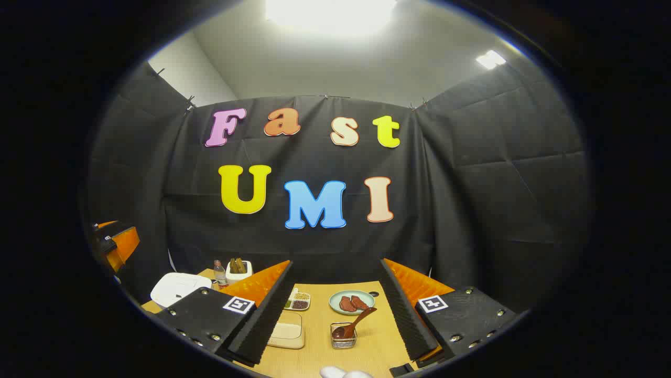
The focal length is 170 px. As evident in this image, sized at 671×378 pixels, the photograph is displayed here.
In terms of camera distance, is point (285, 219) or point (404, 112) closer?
point (285, 219)

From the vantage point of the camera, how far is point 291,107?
1.003 metres

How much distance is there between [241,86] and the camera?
1.947m

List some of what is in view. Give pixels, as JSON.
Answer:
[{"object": "wooden spoon", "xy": [349, 329]}]

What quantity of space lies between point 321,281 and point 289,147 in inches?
35.85

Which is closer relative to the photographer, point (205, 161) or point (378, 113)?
point (205, 161)

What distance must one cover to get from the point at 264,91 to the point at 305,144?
2.179m

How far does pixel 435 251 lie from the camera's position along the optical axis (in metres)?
0.812

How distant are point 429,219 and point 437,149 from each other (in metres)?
0.511

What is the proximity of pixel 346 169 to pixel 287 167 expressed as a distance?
34.8cm

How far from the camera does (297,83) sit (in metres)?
2.063

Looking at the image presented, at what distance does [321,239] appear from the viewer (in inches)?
35.51

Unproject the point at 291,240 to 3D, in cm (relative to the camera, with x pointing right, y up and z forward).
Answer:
(-24.9, -29.8, 87.2)

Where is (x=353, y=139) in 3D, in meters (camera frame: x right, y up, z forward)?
(0.105, 0.381, 1.044)

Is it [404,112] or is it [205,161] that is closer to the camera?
[205,161]

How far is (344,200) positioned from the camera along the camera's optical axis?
96.3 cm

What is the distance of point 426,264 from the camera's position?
0.822 metres

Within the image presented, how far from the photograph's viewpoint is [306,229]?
899 mm
